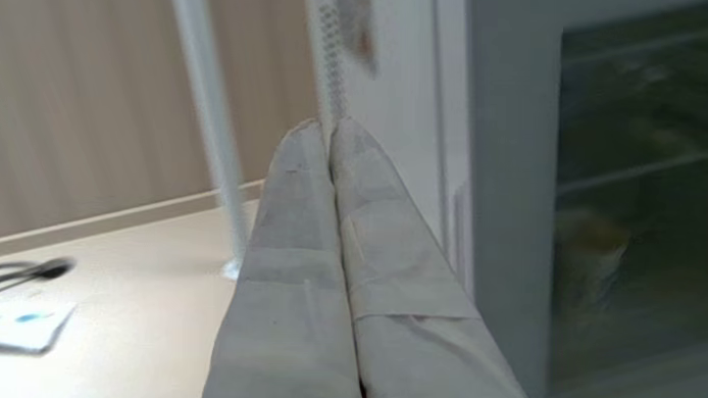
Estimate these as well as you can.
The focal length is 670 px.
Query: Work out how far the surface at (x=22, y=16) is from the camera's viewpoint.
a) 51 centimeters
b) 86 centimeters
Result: b
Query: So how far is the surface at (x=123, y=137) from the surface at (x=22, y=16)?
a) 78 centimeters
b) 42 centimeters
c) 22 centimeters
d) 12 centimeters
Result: c
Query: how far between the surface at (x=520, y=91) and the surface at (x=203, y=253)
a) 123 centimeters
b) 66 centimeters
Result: b
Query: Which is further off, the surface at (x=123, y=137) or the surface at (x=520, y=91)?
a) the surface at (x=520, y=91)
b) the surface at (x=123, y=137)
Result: b
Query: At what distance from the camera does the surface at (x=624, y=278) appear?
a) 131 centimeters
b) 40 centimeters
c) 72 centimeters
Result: c
